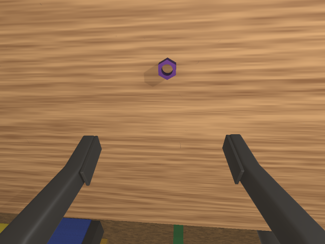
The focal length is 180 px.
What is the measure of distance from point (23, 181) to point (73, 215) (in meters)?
0.13

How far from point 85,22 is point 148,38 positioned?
6.8 cm

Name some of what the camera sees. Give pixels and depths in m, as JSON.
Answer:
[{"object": "nut", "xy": [164, 73], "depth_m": 0.204}]

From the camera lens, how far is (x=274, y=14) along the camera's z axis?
17.1cm

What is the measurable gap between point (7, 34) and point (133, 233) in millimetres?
2476

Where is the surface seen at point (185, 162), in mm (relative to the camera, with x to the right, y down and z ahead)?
(36, 62, 281)

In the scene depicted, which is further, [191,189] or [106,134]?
[191,189]

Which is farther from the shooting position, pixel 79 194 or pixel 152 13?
pixel 79 194

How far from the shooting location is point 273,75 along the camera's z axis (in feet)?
0.66

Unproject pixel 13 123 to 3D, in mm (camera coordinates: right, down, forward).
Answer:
(-222, 2, 270)

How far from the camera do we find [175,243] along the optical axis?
1.79 m

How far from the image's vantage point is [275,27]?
0.577ft

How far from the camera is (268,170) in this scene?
27.4 cm

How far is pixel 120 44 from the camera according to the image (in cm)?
19.7

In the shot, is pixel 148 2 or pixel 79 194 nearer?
pixel 148 2

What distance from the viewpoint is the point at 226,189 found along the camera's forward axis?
304mm

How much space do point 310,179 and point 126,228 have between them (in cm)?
230.9

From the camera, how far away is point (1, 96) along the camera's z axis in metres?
0.25
